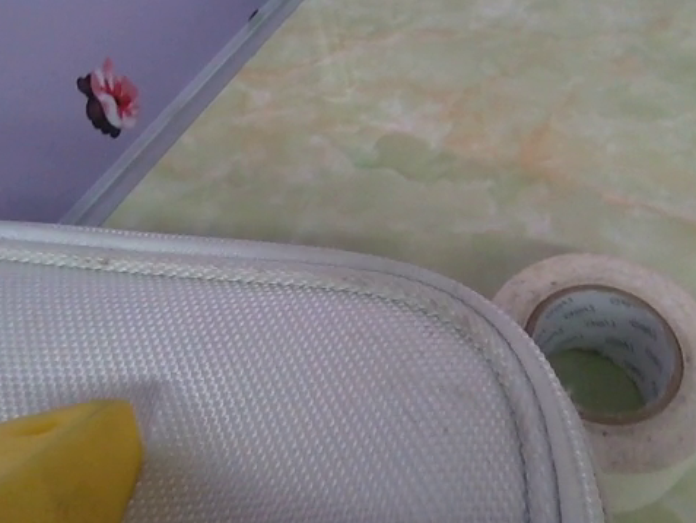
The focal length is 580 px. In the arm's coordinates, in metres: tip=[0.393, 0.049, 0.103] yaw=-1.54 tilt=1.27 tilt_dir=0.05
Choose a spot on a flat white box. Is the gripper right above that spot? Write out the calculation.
Flat white box: at (240, 392)
Spot straight below the gripper: (422, 397)
Error right in the picture ~ -0.031 m
Error up in the picture ~ 0.001 m
Picture right, in the arm's axes = (cos(yaw), sin(yaw)) = (cos(-1.54), sin(-1.54)) = (0.031, -1.000)
Picture up, in the arm's axes = (-sin(yaw), cos(yaw)) = (1.000, 0.031)
Move = error right * picture right + error up * picture up = -0.031 * (0.031, -1.000) + 0.001 * (1.000, 0.031) = (0.000, 0.031) m
Goal = tip + move = (0.393, 0.049) + (0.000, 0.031) = (0.393, 0.080) m
Length of the move = sqrt(0.000**2 + 0.031**2) = 0.031 m
Lined up (within 0.02 m)? 0.031 >= 0.02, so no
